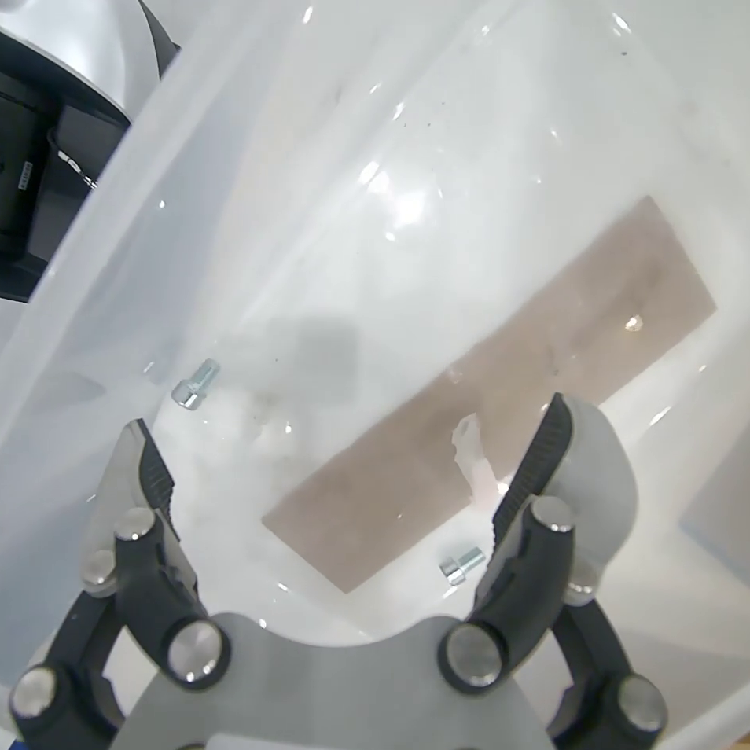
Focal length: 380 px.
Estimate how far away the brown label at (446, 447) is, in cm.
16.8
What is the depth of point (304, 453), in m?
0.17
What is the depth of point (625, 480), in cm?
7.9
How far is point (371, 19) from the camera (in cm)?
12.5
